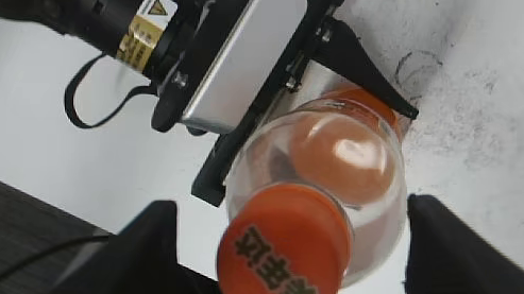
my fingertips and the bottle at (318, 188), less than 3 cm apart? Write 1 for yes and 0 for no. 1
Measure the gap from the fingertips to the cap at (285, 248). I'd put it at 1.3 cm.
